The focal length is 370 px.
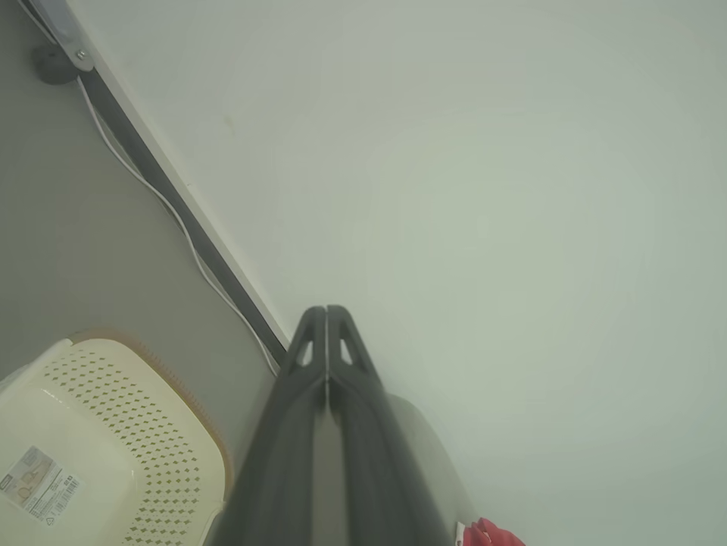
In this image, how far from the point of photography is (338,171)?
0.650m

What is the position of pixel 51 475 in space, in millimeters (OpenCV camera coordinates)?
(-366, 238, 381)

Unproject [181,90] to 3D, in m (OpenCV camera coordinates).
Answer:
(-0.305, -0.308, 0.602)

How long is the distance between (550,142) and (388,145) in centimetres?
24.7

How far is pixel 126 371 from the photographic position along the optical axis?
409mm

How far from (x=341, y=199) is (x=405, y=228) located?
0.129m

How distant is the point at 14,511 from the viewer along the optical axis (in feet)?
1.105

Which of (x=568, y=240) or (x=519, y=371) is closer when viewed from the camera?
(x=568, y=240)

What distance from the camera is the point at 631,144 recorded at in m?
0.576

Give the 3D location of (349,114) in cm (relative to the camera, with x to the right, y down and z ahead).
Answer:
(-2.2, -25.2, 59.8)

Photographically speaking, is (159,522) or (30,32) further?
(30,32)

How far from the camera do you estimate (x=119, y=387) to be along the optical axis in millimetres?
424

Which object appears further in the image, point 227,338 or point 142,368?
point 227,338

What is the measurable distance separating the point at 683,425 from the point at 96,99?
1386 mm

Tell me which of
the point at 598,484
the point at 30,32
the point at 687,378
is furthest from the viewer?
the point at 598,484

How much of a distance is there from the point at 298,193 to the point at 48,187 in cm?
38.7

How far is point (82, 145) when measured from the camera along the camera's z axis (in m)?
0.570

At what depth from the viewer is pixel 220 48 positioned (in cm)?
56.3

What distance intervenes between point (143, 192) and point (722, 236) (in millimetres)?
1012

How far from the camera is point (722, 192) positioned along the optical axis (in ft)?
1.948

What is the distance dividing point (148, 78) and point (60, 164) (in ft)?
0.669

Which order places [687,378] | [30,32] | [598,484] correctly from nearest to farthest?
[30,32] < [687,378] < [598,484]

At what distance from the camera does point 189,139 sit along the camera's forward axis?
2.121ft
